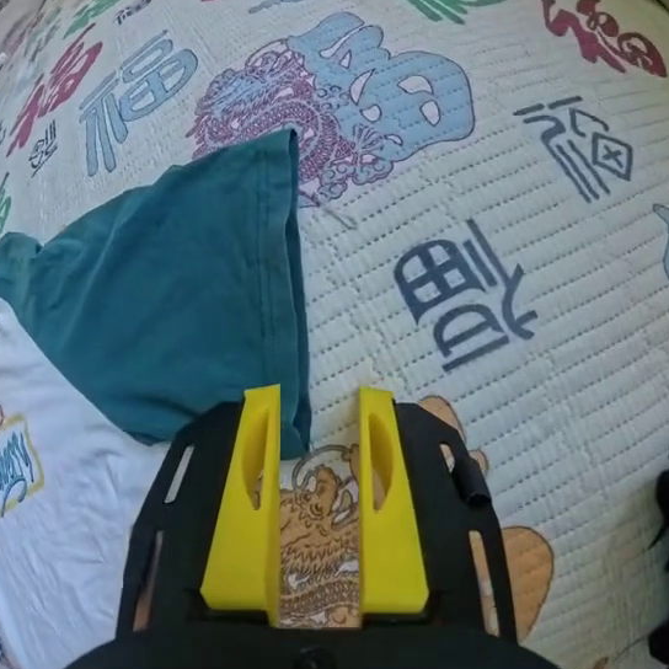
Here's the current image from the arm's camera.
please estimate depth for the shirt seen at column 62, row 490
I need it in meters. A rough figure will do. Roughly 0.24 meters.
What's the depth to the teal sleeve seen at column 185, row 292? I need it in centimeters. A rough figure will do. Roughly 22 centimeters.
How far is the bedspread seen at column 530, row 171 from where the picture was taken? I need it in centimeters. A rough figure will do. Roughly 17 centimeters.
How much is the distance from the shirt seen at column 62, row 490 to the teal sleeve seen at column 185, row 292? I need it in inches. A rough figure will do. Roughly 9 inches.
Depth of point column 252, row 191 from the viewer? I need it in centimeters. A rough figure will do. Roughly 21 centimeters.
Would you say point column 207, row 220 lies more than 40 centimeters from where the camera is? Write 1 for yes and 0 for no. 0
